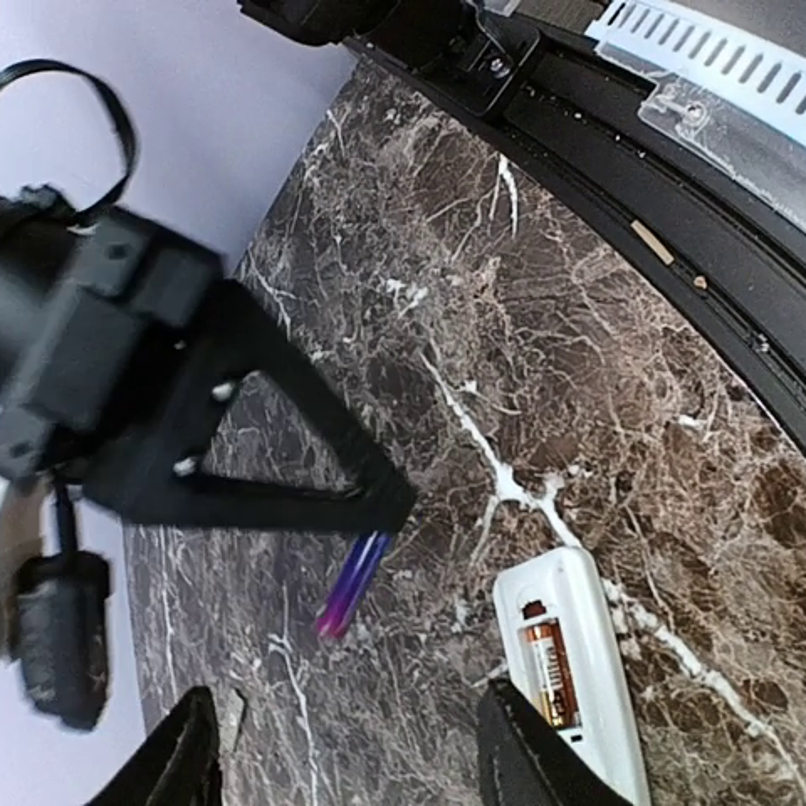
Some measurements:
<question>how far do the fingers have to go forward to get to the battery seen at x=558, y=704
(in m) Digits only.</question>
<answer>0.067</answer>
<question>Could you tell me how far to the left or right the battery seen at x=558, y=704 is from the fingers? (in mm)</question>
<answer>right: 84</answer>
